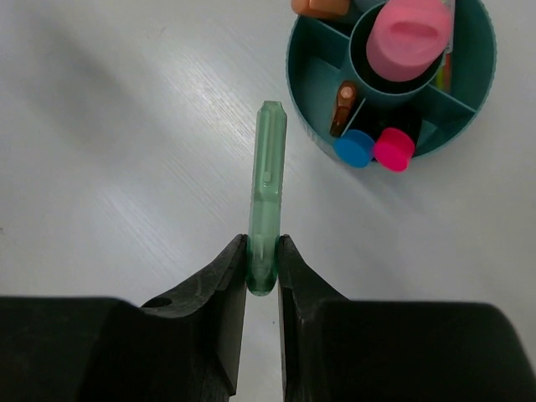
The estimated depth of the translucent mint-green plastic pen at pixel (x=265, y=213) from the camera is 13.3 centimetres.
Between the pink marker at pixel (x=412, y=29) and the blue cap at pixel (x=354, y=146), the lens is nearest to the pink marker.
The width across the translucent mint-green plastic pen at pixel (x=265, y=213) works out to 1.2 centimetres.
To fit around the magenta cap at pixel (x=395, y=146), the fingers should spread 2.5 centimetres.
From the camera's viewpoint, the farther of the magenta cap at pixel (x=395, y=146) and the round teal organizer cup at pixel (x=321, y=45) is the round teal organizer cup.
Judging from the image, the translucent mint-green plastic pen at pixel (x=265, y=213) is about 8.3 centimetres long.
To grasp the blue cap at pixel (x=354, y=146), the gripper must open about 2.4 centimetres.
